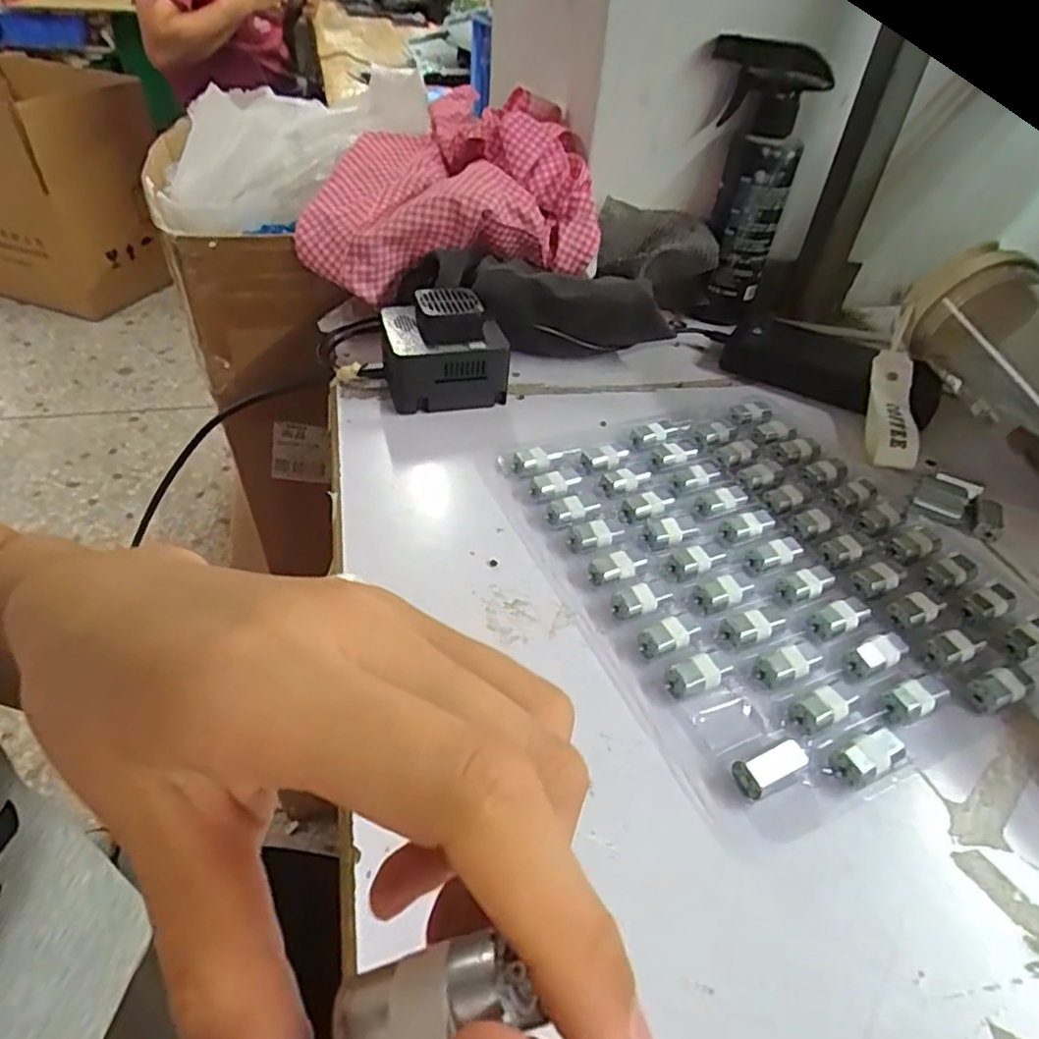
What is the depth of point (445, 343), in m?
0.42
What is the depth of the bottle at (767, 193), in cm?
55.5
